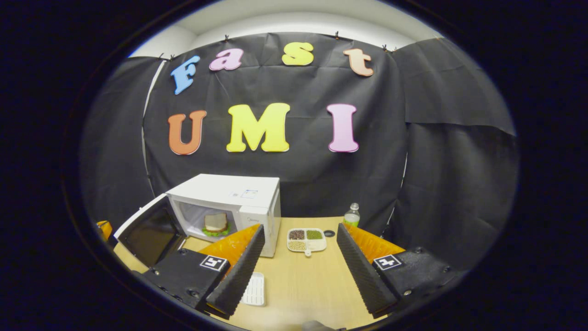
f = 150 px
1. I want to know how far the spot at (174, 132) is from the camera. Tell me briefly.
About 73.5 centimeters from the camera.
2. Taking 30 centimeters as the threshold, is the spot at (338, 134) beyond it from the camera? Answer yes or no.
Yes.
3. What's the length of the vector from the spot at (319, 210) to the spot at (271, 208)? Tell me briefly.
Close to 50.5 centimeters.
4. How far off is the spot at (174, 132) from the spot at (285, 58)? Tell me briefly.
Estimated: 92.6 centimeters.
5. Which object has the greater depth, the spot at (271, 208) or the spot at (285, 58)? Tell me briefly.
the spot at (285, 58)
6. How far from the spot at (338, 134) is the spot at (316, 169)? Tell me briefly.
I'd say 25.3 centimeters.
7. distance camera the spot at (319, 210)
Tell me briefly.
It's roughly 86.8 centimeters from the lens.
